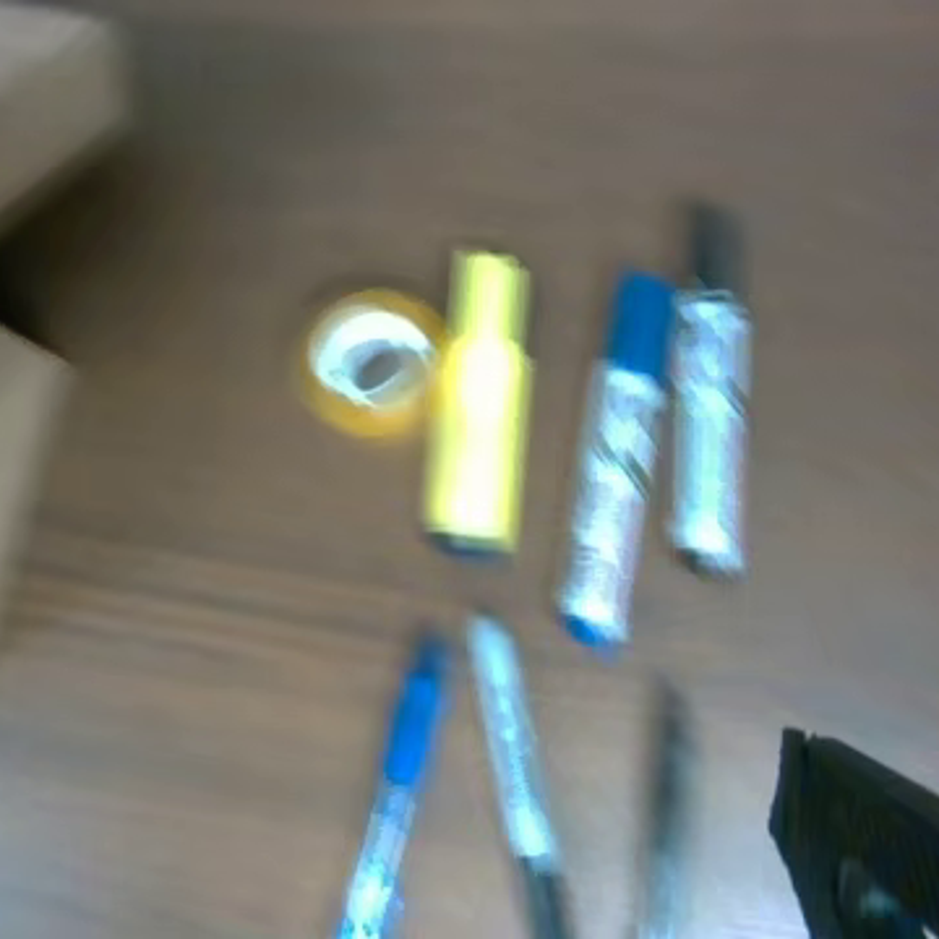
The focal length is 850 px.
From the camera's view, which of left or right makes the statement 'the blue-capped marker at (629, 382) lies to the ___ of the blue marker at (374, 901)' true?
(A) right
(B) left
A
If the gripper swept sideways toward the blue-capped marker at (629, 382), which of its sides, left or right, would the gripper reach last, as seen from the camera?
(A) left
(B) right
B
